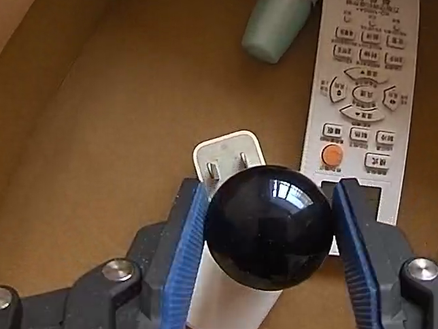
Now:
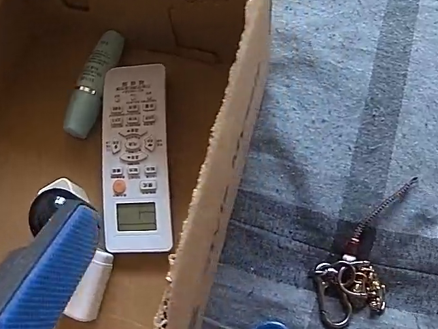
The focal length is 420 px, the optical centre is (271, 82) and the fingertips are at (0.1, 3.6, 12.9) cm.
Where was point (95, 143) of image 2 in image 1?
[291, 75]
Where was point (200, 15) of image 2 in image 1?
out of view
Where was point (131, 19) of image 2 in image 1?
out of view
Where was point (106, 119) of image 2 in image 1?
[326, 45]
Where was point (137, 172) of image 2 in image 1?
[365, 139]
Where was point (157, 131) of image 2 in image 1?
[403, 82]
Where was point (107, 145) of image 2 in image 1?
[324, 86]
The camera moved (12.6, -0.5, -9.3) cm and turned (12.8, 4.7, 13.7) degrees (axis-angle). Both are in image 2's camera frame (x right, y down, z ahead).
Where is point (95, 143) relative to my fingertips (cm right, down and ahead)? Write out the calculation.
In image 1: (291, 75)
Lens distortion: too large to triangulate
Estimated depth ≈ 29.3 cm
Right of the camera ≈ -13.2 cm
Down from the camera ≈ 4.6 cm
From the fingertips = (right, down, depth) - fingertips = (-13.2, 4.6, 29.3) - (0.1, 3.6, 12.9) = (-13.3, 1.0, 16.4) cm
Between the fingers? no
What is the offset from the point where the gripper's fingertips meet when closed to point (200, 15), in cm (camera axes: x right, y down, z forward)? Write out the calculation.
In image 1: out of view, so can't triangulate
Estimated depth ≈ 27.8 cm
Right of the camera = (x - centre x) * depth / focal length = (200 - 271) * 27.8 / 420 = -4.7 cm
Down from the camera = (y - centre y) * depth / focal length = (15 - 82) * 27.8 / 420 = -4.4 cm
From the fingertips = (right, down, depth) - fingertips = (-4.7, -4.4, 27.8) - (0.1, 3.6, 12.9) = (-4.8, -8.0, 14.9) cm
Between the fingers? no
